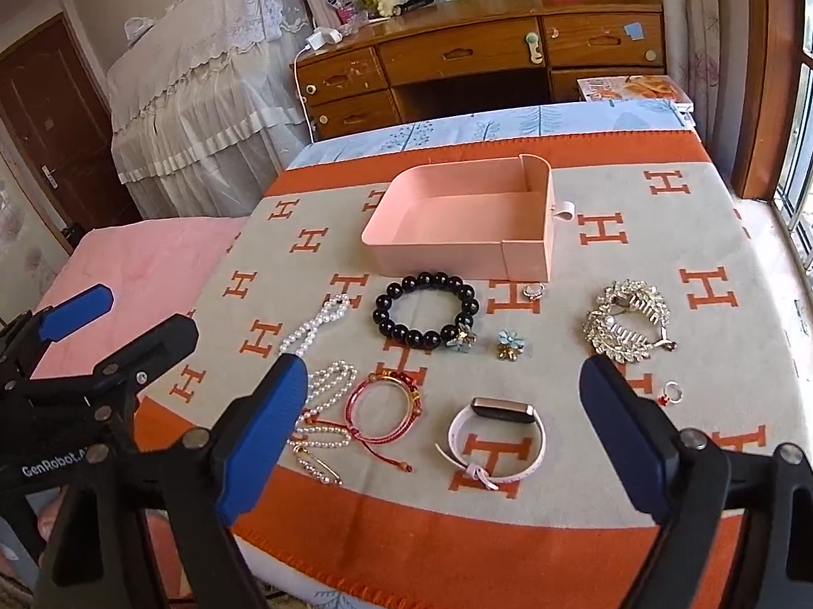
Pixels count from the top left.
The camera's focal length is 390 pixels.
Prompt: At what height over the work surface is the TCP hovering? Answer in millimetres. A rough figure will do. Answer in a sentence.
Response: I'd estimate 155 mm.

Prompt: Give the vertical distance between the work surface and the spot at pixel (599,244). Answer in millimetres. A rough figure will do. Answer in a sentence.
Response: Its height is 0 mm.

